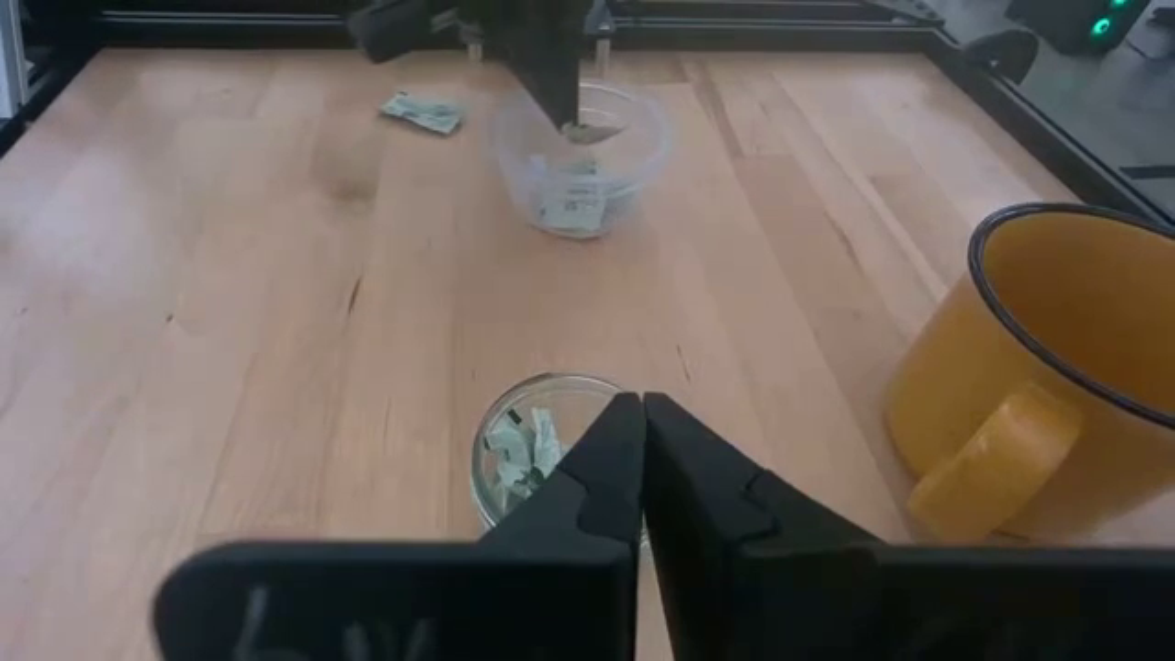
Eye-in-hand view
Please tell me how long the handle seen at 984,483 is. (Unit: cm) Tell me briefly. Probably 6.3 cm.
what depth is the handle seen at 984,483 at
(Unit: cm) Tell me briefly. 18.7 cm or so.
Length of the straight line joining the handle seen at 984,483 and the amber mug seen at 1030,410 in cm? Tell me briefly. It comes to 2.7 cm.
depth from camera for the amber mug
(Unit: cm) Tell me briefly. The depth is 18.5 cm.
